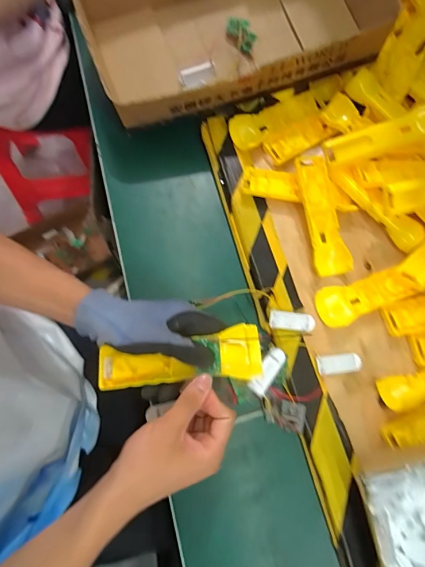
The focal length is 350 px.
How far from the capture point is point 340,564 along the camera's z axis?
36.9cm

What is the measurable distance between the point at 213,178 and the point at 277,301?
0.682ft

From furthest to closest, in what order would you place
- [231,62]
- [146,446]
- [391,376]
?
[231,62] > [391,376] > [146,446]

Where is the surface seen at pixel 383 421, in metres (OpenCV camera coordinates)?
(0.201, 0.162, 0.402)

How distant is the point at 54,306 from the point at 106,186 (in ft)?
0.70

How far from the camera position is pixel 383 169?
470mm

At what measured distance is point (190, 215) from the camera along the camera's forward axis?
1.631 ft

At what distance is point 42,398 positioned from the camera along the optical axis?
0.38 meters

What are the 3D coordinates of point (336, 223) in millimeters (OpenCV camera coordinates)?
(166, -80, 449)

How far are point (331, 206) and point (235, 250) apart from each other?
5.67 inches

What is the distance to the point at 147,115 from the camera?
46.4 centimetres

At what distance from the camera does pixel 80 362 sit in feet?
1.64

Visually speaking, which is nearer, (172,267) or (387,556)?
(387,556)

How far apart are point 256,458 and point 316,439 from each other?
7.1cm

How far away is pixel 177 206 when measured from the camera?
499 millimetres

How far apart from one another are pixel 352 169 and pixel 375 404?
30.7cm

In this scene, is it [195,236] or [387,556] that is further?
[195,236]

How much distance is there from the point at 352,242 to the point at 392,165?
12.4 centimetres

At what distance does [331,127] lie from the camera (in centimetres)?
50.1

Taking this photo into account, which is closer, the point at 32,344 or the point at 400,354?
the point at 400,354

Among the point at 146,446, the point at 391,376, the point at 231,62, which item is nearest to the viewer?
the point at 146,446

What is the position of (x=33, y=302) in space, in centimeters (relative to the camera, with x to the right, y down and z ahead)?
(-18.5, 1.9, 37.1)

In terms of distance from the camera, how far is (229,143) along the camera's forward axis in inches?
20.12
